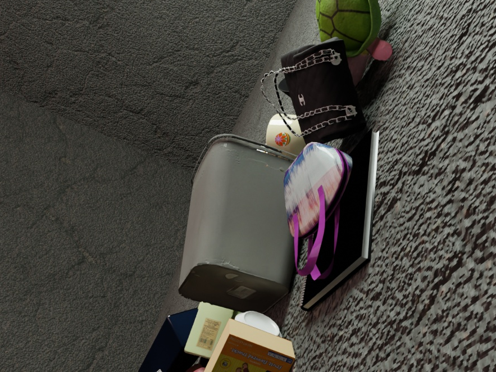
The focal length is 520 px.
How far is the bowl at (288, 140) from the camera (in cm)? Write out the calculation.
Edges: (291, 114), (291, 160)
Physical span ≈ 8.3 cm
Span in pixels = 160 - 114 = 46 px
Depth = focal length * physical span / span in pixels = 520 * 8.3 / 46 = 93.8 cm
